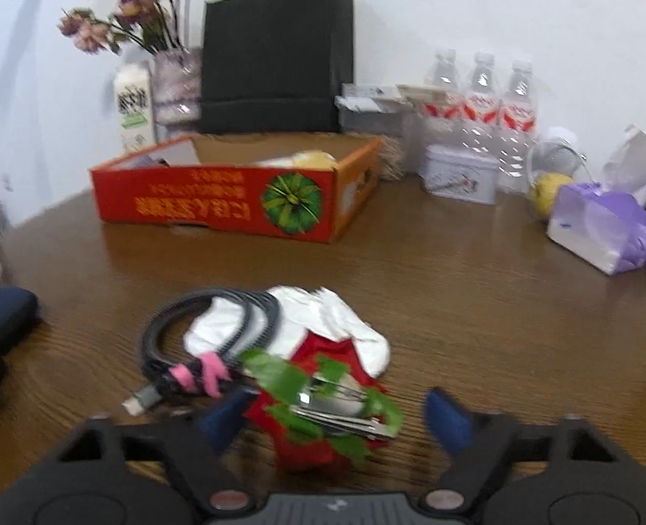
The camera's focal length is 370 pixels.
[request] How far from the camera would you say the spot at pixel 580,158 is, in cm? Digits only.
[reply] 43.2
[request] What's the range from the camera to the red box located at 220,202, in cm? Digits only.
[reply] 34.9
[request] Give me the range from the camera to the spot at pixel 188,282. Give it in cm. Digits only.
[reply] 27.8
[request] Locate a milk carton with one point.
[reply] 133,108
